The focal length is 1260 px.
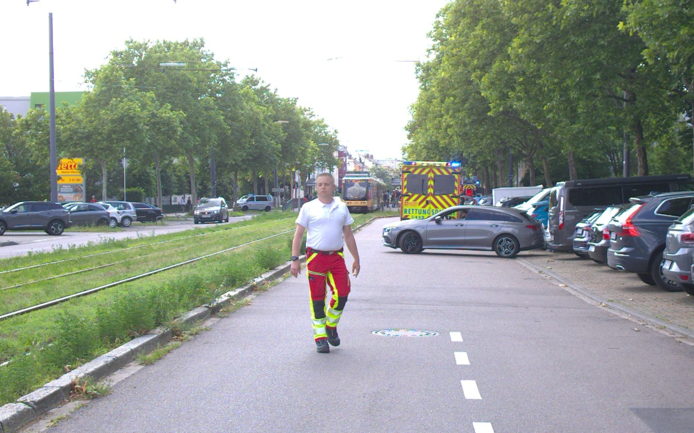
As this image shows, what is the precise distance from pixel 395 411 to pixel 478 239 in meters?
26.3

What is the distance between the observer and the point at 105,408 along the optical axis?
8900mm

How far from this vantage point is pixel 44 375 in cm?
970

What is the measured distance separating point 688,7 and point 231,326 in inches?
606

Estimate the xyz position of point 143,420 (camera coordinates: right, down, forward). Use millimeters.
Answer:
(-1377, 1375, 8521)

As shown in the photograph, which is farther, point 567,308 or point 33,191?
point 33,191

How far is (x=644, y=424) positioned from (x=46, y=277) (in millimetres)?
16556

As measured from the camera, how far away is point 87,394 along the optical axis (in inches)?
366

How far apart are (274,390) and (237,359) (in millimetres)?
1775

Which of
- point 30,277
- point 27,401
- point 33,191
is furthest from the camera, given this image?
point 33,191

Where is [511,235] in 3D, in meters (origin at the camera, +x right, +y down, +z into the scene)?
(4.58, 0.52, 35.03)

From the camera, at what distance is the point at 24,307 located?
1727 centimetres

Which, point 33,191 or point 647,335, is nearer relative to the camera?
point 647,335

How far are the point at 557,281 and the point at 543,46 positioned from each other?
10.8m

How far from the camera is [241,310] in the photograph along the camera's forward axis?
16.6m

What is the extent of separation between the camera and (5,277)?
23647 millimetres

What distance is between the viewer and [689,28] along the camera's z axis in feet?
86.8

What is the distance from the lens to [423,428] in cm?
844

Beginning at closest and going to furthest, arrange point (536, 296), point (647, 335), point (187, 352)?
point (187, 352)
point (647, 335)
point (536, 296)

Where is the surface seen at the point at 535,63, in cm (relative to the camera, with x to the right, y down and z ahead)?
(514, -416, 3436)

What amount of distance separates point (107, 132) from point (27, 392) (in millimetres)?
66589

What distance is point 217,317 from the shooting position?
1554 cm

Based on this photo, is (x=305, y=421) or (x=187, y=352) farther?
(x=187, y=352)
